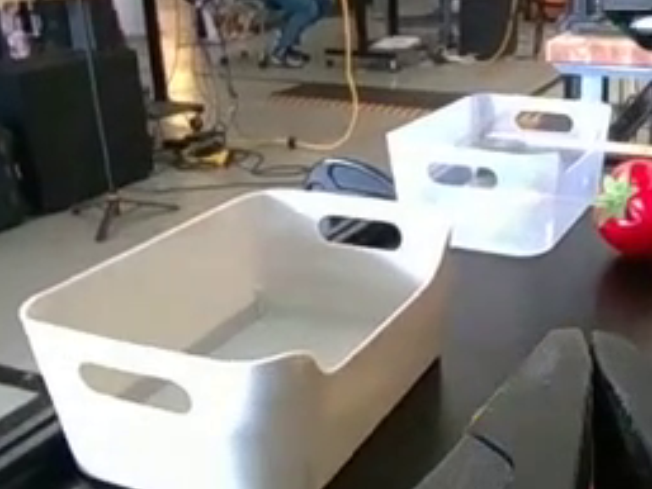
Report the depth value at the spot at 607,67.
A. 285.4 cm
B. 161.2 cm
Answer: B
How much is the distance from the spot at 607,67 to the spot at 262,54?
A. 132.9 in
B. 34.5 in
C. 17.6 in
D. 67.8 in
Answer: A
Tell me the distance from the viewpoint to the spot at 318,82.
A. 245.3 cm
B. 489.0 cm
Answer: B
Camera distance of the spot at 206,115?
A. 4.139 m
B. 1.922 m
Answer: A
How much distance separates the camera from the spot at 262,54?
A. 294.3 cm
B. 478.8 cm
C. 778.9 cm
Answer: B
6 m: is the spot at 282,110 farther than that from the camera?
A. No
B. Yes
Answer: A
